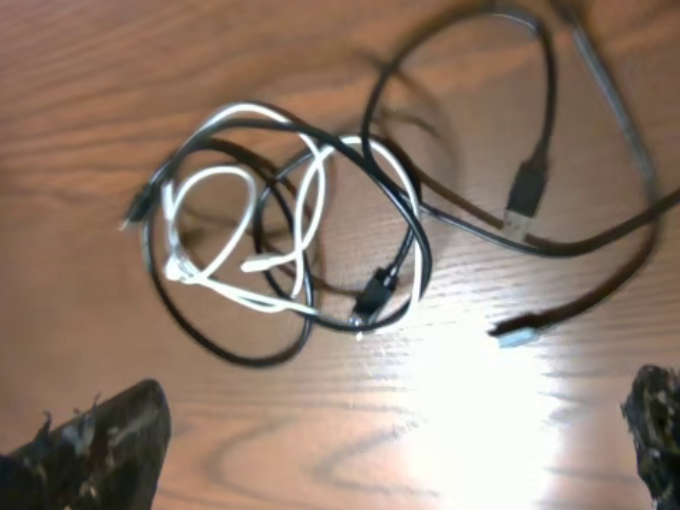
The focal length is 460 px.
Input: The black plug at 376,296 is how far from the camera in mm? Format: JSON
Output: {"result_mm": 267}
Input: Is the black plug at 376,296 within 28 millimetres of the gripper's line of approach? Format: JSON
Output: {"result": false}
